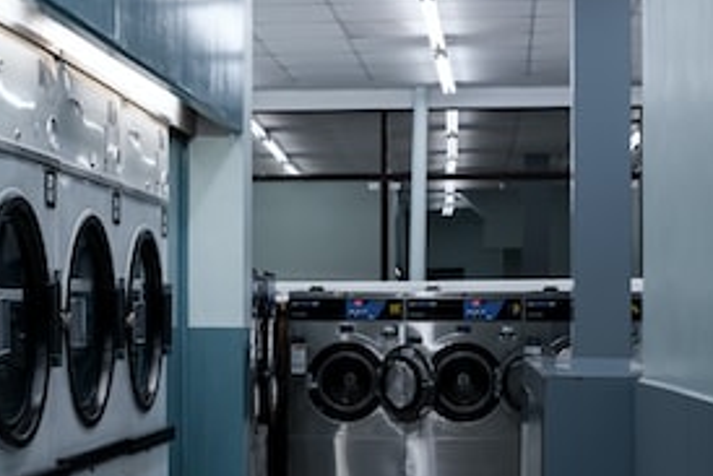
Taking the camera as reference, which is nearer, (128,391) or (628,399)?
(628,399)

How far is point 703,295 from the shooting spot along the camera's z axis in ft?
9.21

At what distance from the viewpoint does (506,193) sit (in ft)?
56.5

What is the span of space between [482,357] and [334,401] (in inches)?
45.7

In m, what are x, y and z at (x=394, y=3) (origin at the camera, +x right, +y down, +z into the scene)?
(0.27, -1.68, 10.32)

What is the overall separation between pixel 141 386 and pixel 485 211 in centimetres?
1238

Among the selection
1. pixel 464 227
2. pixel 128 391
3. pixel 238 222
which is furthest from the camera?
pixel 464 227

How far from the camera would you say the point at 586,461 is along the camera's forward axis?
4.01m

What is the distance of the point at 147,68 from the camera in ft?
18.7

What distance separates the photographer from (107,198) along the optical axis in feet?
18.6

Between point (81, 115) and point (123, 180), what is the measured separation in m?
0.61

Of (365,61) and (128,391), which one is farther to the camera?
(365,61)

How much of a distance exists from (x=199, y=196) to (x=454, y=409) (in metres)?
3.78

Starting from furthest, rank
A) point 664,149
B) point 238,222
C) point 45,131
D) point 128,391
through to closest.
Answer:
point 238,222 → point 128,391 → point 45,131 → point 664,149

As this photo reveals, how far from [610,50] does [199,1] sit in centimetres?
196

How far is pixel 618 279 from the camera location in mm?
6239

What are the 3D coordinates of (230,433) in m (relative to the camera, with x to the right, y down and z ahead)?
(-0.67, 1.04, 7.52)

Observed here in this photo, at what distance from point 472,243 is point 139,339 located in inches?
482

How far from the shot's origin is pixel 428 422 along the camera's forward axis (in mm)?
10631

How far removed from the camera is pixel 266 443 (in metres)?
10.3

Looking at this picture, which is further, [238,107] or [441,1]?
[441,1]

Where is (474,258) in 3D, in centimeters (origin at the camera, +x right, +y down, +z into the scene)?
(140, 25, 1702)

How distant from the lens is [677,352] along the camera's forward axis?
3.16 meters
